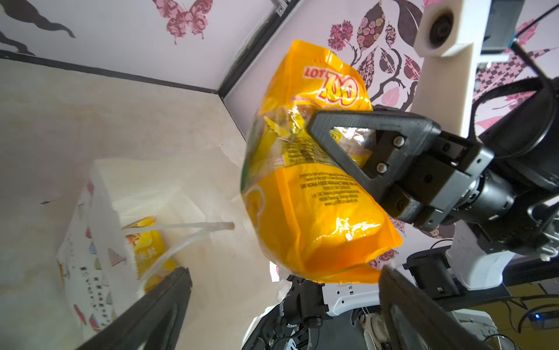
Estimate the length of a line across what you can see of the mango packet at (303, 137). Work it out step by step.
Real size ≈ 12.9 cm
Edge pixels: (285, 56), (336, 282)
Size in the image = √((336 - 285)² + (282 - 56)²) = 232 px
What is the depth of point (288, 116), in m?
0.121
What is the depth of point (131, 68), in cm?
58.4
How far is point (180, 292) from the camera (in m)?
0.090
